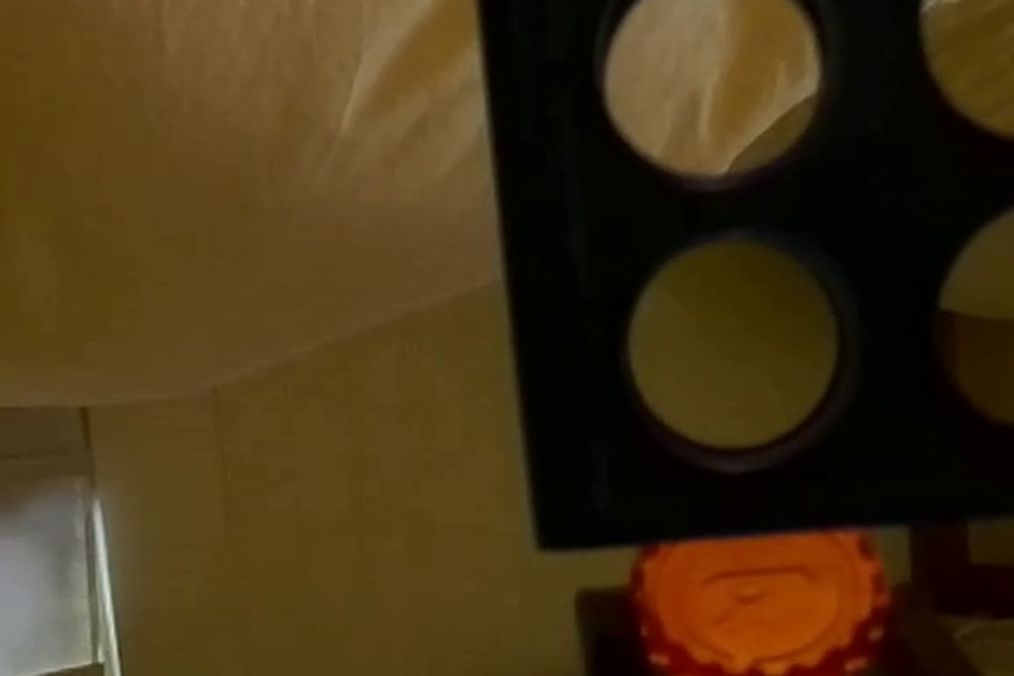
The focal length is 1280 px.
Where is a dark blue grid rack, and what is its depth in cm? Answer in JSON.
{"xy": [887, 305], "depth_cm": 14.4}
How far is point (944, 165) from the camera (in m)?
0.141
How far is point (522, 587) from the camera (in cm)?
161.9
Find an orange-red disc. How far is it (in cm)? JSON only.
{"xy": [757, 617], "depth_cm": 15.2}
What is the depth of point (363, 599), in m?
1.502
